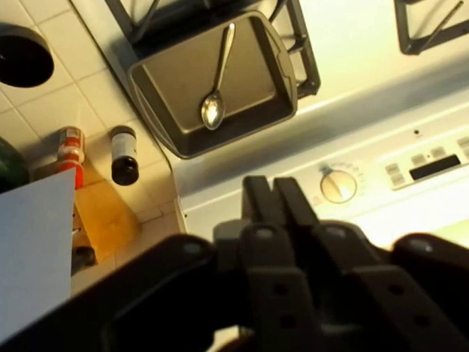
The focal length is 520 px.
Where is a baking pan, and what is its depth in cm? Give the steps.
Pixel: (172, 77)
Opposite edges: (143, 116), (288, 56)
Size in the image = √((288 - 143)² + (116 - 56)²) = 157 px
True size ≈ 24.5 cm
Distance from the camera = focal length × true size / size in the image = 520 × 24.5 / 157 = 81.1 cm
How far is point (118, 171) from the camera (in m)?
0.837
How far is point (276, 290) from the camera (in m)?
0.098
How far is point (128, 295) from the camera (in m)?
0.103
